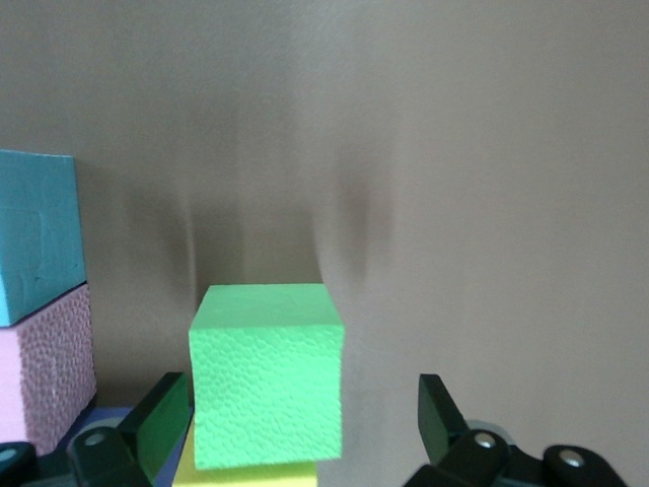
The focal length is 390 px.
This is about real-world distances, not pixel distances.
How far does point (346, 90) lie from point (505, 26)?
0.089m

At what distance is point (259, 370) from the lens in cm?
14.4

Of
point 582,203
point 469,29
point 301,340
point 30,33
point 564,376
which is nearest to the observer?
point 301,340

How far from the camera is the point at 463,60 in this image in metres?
0.200

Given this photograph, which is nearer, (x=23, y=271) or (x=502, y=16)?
(x=23, y=271)

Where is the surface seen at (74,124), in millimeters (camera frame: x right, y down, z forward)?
(-117, -57, 180)

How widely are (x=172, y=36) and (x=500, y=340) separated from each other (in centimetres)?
23.8

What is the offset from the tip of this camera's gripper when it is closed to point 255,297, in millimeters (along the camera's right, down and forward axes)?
(-23, -39, 17)

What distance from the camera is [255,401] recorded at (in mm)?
146

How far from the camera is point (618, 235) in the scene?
0.233 m

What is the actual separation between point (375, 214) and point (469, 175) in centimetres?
5.5

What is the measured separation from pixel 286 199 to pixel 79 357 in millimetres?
125

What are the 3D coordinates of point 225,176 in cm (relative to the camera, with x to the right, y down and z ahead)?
(-5.0, -3.5, 19.3)

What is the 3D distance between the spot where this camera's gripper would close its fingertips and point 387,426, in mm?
95

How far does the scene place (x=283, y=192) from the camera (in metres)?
0.199

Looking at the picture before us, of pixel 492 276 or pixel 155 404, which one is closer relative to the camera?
pixel 155 404

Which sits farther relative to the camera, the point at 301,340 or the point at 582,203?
the point at 582,203

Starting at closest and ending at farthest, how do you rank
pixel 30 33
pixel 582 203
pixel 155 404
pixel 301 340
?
pixel 155 404, pixel 301 340, pixel 30 33, pixel 582 203

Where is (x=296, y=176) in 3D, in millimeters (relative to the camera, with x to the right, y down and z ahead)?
(-16, -36, 198)

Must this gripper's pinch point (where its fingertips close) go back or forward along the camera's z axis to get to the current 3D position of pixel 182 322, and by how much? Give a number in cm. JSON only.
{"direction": "forward", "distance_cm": 4.0}

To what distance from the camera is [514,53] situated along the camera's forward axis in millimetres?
203

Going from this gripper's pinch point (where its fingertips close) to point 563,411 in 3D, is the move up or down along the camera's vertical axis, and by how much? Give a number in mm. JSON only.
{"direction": "down", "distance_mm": 43}

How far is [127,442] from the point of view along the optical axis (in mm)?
110

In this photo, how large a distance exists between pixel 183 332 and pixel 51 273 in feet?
0.220

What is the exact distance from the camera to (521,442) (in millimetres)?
251

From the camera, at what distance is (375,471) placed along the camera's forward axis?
239 millimetres
